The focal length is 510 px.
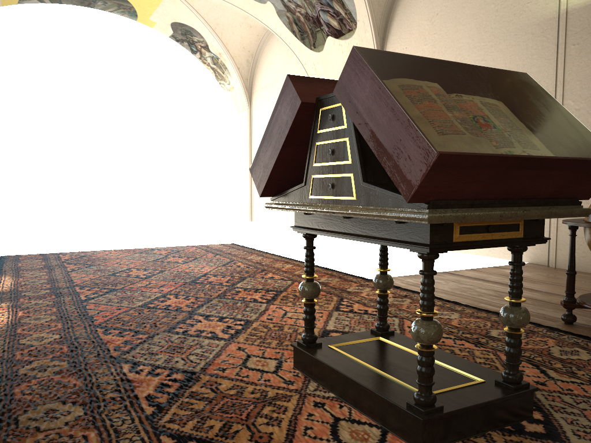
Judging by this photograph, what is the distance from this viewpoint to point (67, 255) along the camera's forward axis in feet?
31.5

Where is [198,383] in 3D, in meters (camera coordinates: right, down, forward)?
(-0.63, 0.98, 3.32)

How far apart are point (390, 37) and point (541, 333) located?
360 inches

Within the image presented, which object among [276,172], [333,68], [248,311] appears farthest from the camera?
[333,68]

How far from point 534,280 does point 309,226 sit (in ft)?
16.7

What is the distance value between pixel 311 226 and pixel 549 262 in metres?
6.61

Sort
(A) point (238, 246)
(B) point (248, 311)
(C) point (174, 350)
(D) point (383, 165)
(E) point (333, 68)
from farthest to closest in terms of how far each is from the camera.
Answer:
(E) point (333, 68)
(A) point (238, 246)
(B) point (248, 311)
(C) point (174, 350)
(D) point (383, 165)

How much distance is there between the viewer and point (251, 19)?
54.3 feet

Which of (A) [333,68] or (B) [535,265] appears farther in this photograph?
(A) [333,68]

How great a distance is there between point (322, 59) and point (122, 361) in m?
11.8

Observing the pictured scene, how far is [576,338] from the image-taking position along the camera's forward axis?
14.1 ft

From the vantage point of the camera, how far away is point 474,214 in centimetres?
226

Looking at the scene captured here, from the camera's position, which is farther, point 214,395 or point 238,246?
point 238,246

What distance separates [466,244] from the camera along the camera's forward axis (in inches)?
96.1

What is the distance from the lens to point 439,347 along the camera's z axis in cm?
406

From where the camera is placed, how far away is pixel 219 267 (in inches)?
320

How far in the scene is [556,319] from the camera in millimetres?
5016

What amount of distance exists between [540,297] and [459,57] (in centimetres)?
581

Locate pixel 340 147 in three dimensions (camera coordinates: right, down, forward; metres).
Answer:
(0.24, -0.45, 2.76)

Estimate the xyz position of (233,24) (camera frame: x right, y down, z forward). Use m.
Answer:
(-2.04, -6.83, 16.87)

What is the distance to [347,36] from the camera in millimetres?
12581

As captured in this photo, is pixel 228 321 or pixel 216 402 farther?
pixel 228 321

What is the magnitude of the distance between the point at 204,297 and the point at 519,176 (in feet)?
14.0
